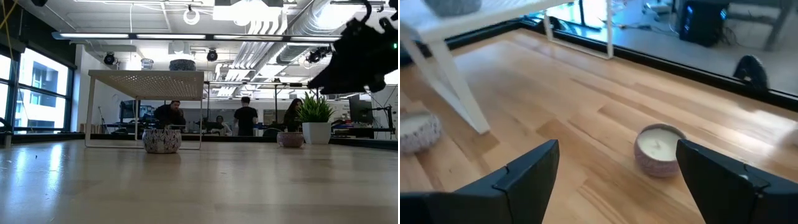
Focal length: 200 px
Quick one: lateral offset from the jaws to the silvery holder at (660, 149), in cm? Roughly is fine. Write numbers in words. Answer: right: five centimetres
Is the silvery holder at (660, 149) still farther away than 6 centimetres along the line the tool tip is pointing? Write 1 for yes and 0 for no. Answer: 1
